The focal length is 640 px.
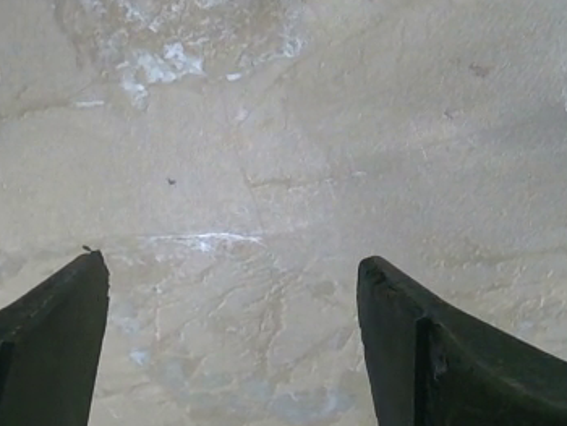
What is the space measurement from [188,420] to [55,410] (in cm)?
18.1

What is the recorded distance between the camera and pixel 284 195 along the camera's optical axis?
0.714ft

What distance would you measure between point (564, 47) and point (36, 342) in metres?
0.156

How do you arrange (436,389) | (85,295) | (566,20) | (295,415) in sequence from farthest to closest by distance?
(295,415)
(566,20)
(85,295)
(436,389)

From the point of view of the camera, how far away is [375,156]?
8.05 inches

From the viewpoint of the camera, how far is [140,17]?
19.7 centimetres

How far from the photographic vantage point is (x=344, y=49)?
0.190 metres

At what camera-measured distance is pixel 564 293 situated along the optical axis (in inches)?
8.49

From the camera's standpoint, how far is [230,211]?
0.737 ft

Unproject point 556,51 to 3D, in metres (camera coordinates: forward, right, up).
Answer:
(0.180, 0.075, 0.045)

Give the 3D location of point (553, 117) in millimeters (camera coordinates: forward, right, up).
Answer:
(189, 78, 28)

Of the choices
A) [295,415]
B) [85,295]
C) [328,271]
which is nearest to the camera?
[85,295]

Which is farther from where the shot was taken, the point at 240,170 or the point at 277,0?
the point at 240,170

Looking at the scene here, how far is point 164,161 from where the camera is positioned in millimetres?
220

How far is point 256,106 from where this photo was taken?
204mm

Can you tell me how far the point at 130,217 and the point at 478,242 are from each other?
12.3 cm

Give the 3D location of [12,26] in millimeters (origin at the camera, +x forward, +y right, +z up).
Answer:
(206, -91, 62)

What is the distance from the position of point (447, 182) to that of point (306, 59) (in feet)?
0.193

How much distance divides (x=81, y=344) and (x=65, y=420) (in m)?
0.017

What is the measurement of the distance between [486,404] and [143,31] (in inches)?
6.40

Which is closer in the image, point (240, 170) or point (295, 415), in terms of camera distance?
point (240, 170)

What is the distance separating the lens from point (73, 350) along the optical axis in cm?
12.3

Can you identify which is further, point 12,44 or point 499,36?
point 12,44
